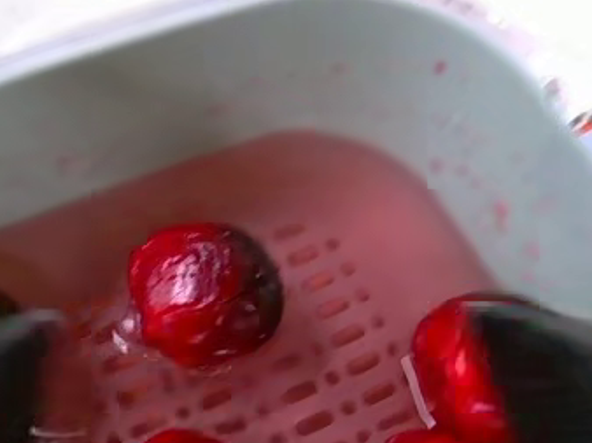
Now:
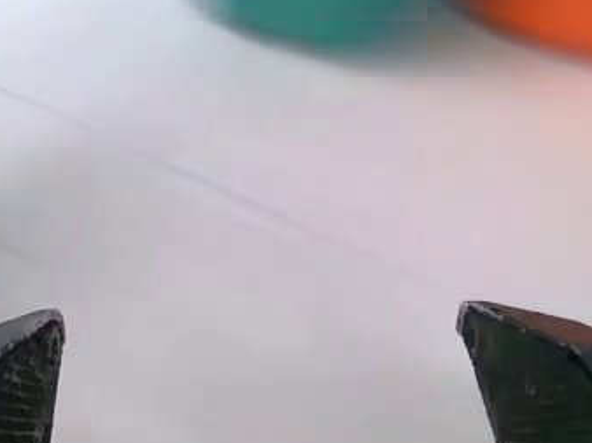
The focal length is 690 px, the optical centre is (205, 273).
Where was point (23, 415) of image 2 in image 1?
on the gripper
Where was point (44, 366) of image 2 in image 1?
on the gripper
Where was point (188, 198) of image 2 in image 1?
out of view
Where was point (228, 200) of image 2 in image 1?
out of view
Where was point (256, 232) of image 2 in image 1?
out of view
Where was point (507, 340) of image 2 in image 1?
on the gripper
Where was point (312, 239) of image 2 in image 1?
out of view
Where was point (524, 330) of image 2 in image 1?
on the gripper
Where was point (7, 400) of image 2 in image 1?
on the gripper
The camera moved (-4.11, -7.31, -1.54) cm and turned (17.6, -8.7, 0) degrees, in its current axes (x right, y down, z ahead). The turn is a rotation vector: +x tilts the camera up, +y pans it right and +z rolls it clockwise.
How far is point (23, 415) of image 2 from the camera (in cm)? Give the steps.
Same point in image 1: it moves with the camera, so can't triangulate
Depth ≈ 8.1 cm
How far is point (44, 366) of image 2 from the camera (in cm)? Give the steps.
Same point in image 1: it moves with the camera, so can't triangulate
Depth ≈ 9.4 cm
